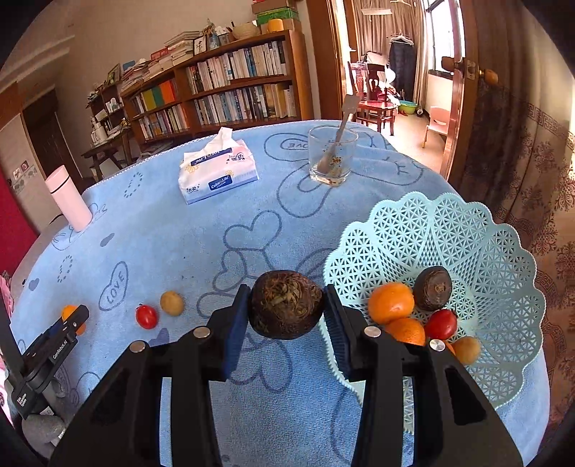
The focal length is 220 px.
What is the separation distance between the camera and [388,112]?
220.7cm

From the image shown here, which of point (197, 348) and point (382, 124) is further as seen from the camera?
point (382, 124)

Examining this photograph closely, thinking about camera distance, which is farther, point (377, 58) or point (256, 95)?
point (377, 58)

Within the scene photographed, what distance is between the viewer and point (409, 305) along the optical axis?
0.500ft

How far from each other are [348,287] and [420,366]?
0.403 feet

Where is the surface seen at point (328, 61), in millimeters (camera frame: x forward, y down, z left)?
(952, -988, -247)

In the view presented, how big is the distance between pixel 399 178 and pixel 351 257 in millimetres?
195

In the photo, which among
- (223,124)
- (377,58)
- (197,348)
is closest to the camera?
(197,348)

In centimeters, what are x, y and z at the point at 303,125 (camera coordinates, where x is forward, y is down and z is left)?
(43.9, -23.8, -4.1)

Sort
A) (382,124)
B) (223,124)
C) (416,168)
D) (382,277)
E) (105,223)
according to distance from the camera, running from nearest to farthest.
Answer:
1. (382,277)
2. (416,168)
3. (105,223)
4. (223,124)
5. (382,124)

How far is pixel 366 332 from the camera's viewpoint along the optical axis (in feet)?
0.243

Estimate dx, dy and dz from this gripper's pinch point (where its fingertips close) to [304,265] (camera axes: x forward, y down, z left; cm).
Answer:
(10.1, -0.5, -1.9)

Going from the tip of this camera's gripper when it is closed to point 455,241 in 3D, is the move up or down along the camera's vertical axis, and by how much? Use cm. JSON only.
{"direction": "up", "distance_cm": 2.9}

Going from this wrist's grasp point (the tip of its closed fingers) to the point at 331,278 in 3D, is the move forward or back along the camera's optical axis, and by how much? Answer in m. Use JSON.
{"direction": "forward", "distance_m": 0.042}

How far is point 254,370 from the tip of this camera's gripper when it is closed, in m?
0.090

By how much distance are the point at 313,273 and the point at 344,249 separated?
0.167 feet

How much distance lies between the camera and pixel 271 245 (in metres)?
0.254

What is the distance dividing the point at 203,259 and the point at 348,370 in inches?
8.90

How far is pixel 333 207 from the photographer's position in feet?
0.925

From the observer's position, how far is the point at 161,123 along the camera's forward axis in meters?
1.467

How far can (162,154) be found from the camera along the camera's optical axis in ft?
1.433

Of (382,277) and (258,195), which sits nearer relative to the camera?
(382,277)

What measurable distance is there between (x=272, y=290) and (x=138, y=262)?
0.836 ft

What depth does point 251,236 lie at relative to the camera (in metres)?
0.266

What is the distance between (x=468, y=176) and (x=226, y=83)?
1402 mm

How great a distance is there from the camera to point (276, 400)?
0.142 meters

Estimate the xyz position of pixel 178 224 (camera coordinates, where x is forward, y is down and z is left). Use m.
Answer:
(0.303, -0.016, 0.158)
